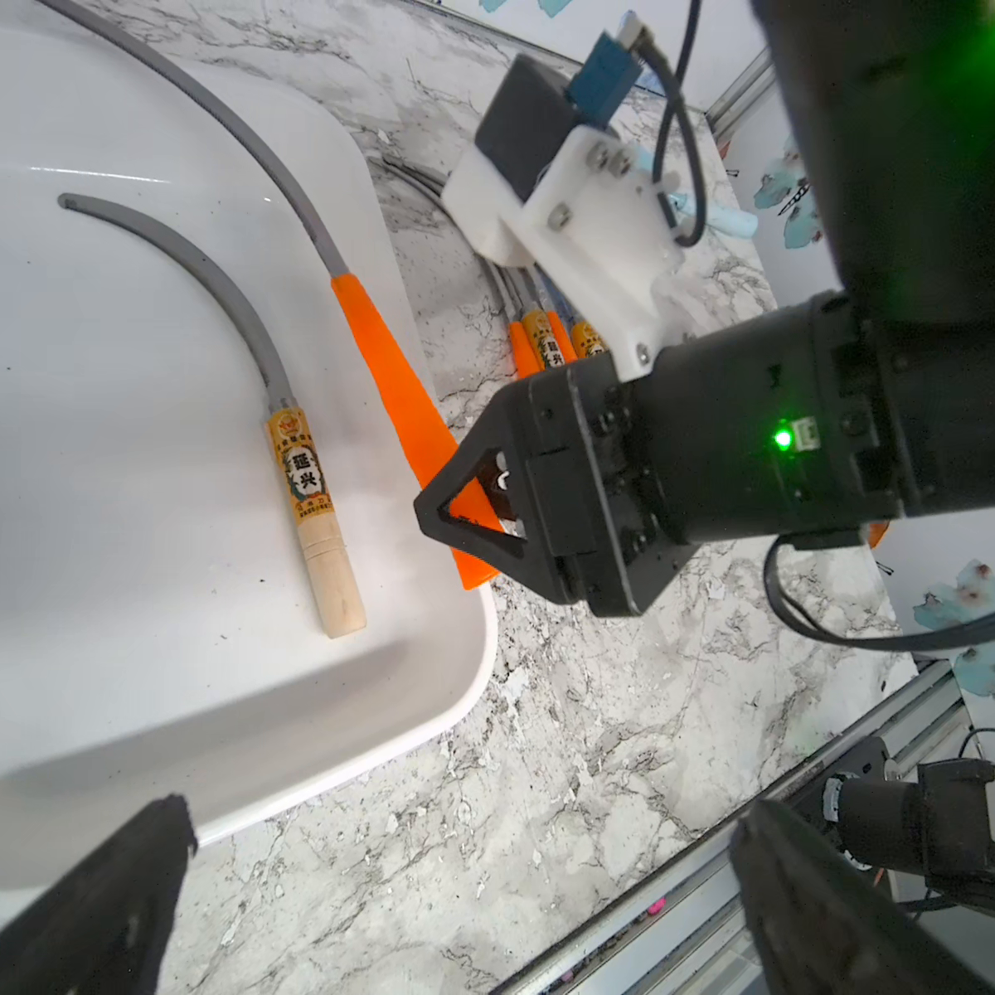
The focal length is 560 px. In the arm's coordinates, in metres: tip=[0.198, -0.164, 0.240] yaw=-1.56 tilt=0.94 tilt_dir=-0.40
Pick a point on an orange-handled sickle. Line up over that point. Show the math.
Orange-handled sickle: at (409, 405)
Going straight down, the gripper lands at: (235, 764)
Offset right in the image: about 0.028 m
Offset up in the image: about 0.128 m
Image right, in the arm's axes = (cos(yaw), sin(yaw)) = (cos(-1.56), sin(-1.56)) = (0.011, -1.000)
Image up, in the arm's axes = (-sin(yaw), cos(yaw)) = (1.000, 0.011)
Move = offset right * image right + offset up * image up = 0.028 * (0.011, -1.000) + 0.128 * (1.000, 0.011) = (0.128, -0.027) m
Goal = tip + move = (0.198, -0.164) + (0.128, -0.027) = (0.326, -0.191) m
Distance to move = sqrt(0.128^2 + (-0.027)^2) = 0.131 m
Already lined up (within 0.02 m)? 0.131 >= 0.02, so no
